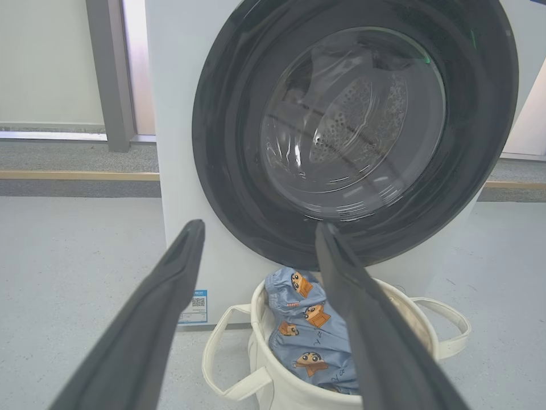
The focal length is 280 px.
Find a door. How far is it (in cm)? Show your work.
Location: (230, 143)
Edges: (192, 134), (508, 134)
Apparent size = 508 − 192 = 316 px
True size ≈ 47.4 cm
Depth = focal length × true size ÷ apparent size = 280 × 47.4 ÷ 316 = 42.0 cm
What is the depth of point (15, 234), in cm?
88.4
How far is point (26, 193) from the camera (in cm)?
110.7
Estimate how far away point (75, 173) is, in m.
1.082
